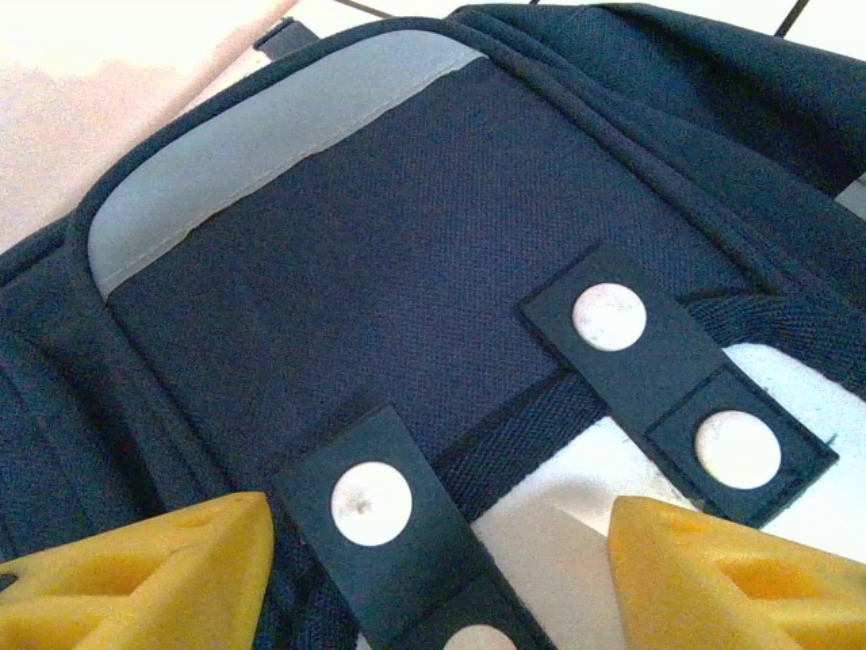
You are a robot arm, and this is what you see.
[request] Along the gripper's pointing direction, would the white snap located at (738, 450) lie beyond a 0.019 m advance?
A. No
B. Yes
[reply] A
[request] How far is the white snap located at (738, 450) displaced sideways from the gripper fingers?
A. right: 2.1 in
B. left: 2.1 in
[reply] A
